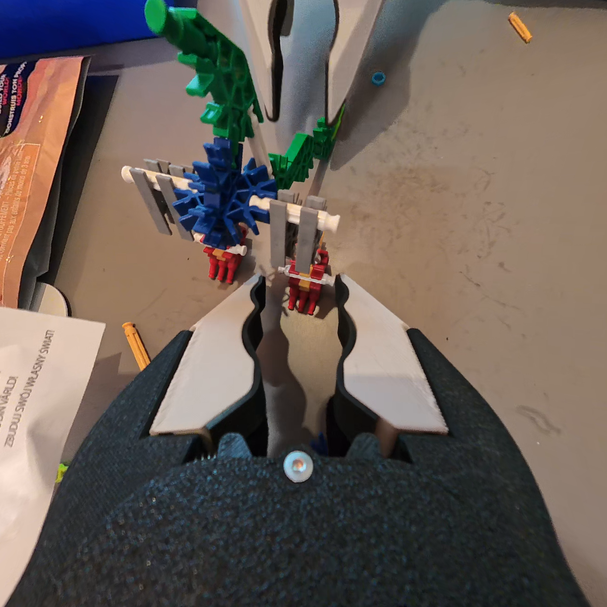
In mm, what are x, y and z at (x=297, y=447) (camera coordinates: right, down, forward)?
(-3, 81, 144)

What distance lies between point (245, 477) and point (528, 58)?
0.966 ft

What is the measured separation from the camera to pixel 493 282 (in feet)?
0.49

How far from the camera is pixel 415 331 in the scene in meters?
0.09

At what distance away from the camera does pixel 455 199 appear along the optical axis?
0.536 ft

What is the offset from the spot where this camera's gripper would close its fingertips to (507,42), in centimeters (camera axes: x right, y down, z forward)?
(14.6, -17.1, 3.0)

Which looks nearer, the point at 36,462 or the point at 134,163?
the point at 36,462

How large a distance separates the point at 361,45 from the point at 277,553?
19.2cm

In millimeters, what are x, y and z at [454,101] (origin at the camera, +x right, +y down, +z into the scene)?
(105, -141, 177)

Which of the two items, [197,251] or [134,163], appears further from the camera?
[134,163]

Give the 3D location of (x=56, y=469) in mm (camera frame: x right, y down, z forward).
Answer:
(-68, 46, 70)

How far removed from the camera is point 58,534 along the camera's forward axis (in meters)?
0.04

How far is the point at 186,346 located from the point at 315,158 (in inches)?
6.20

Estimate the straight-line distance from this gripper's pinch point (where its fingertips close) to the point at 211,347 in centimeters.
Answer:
7.9

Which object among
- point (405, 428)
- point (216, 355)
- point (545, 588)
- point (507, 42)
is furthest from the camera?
point (507, 42)

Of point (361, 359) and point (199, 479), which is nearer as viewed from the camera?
point (199, 479)

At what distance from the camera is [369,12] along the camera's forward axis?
0.12 m

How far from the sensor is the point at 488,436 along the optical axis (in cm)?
6.0

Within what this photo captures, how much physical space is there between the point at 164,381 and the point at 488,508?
0.267 ft

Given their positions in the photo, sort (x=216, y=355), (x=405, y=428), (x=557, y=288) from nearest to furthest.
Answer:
(x=405, y=428), (x=216, y=355), (x=557, y=288)

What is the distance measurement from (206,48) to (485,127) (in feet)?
0.61

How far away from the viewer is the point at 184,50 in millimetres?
64

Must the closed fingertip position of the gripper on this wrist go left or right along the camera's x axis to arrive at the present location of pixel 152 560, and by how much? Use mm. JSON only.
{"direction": "left", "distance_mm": 24}

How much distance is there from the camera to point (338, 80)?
5.26 inches

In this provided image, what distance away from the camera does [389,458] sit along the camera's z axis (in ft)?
0.22

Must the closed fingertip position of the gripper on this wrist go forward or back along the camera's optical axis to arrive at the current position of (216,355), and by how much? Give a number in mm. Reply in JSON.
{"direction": "back", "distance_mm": 69}

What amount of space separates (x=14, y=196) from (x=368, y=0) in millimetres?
241
